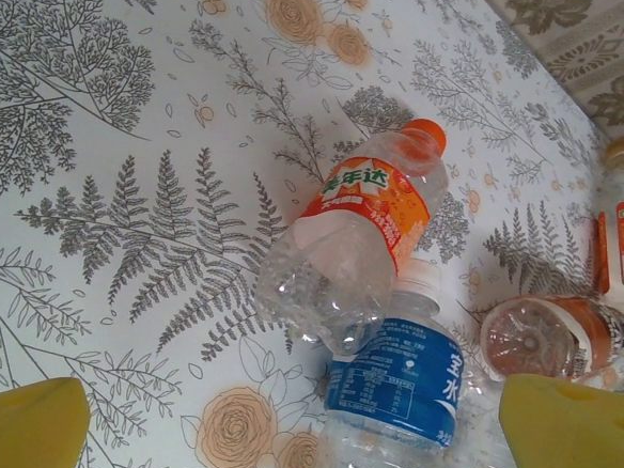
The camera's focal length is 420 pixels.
> Can you tell me the distance from the gripper's fingers to the orange-labelled bottle at <368, 216> (inches)?
4.2
> Is 3 in more than the distance from the fingertips to the blue-labelled bottle at <400, 391>? Answer yes or no.
No
